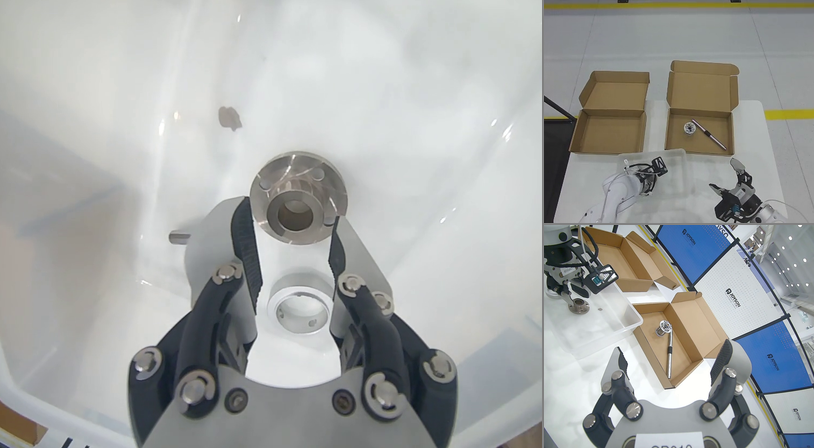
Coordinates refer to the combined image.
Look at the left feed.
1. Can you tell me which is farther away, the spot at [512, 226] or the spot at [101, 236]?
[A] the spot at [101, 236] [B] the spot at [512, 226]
[A] the spot at [101, 236]
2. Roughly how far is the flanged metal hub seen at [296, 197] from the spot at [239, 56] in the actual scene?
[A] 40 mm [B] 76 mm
[B] 76 mm
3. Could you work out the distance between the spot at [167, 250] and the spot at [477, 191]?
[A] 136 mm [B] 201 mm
[B] 201 mm
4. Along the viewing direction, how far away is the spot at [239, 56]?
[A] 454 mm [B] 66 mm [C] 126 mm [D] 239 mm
[C] 126 mm
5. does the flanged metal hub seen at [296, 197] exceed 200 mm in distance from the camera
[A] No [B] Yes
[A] No
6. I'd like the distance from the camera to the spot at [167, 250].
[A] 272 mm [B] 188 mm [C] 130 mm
[B] 188 mm
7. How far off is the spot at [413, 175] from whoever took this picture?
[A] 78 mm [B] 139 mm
[B] 139 mm
